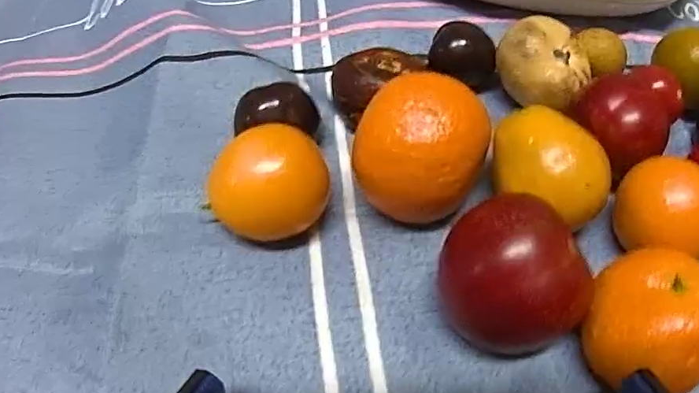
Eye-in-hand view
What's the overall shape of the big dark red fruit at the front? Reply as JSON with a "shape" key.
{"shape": "round"}
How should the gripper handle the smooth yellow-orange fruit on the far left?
Close slowly around its sides with light force so the skin doesn't bruise or split.
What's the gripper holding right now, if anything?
nothing, it's empty
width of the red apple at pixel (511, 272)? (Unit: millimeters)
~38 mm
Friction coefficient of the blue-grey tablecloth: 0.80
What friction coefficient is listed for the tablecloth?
0.80
